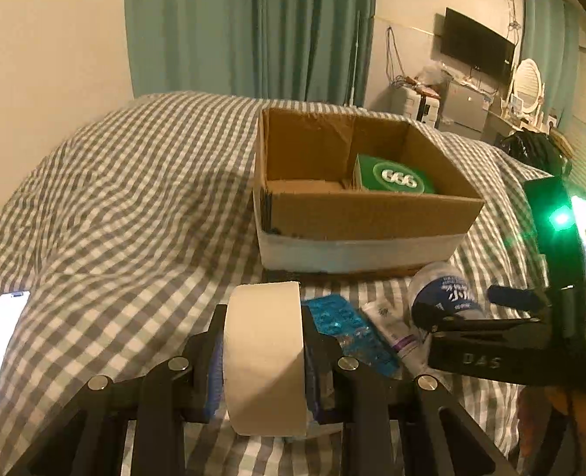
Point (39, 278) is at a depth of 6.2 in.
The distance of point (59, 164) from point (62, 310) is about 12.6 in.
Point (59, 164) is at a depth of 11.6 in.
